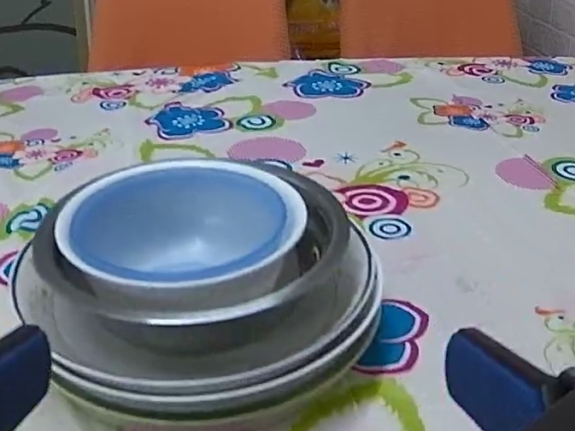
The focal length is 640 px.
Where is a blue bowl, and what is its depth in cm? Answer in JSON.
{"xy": [181, 233], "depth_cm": 32.0}
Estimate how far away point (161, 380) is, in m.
0.23
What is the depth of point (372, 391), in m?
0.27
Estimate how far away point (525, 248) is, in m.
0.37
